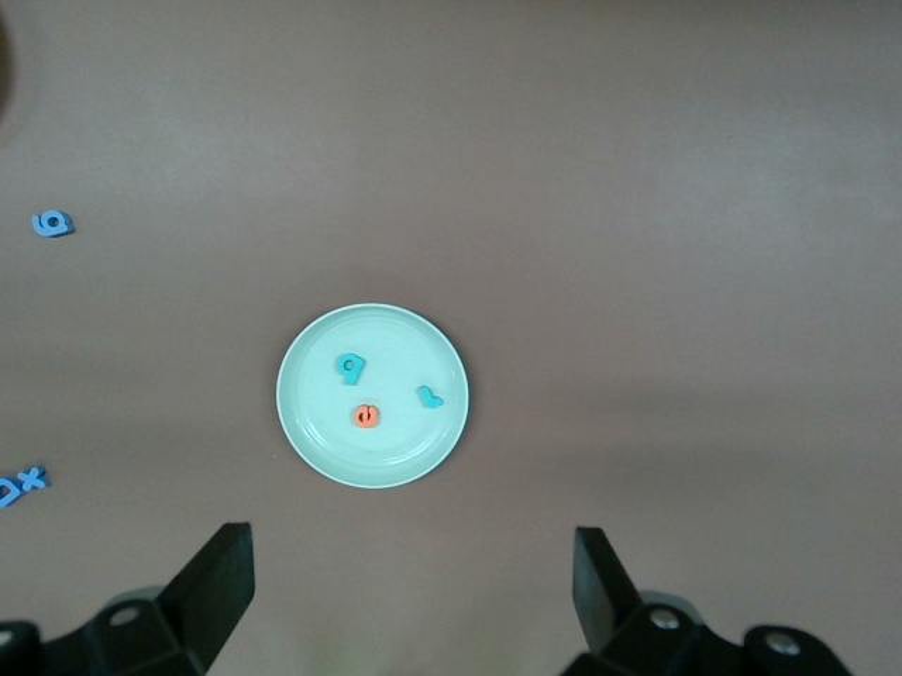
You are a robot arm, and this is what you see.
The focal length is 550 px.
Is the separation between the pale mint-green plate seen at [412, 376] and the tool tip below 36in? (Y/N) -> Y
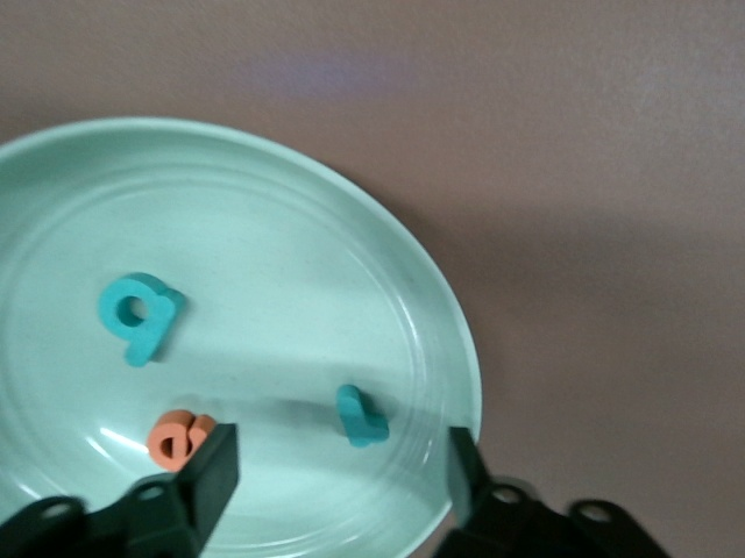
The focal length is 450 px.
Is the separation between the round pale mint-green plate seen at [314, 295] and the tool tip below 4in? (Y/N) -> Y
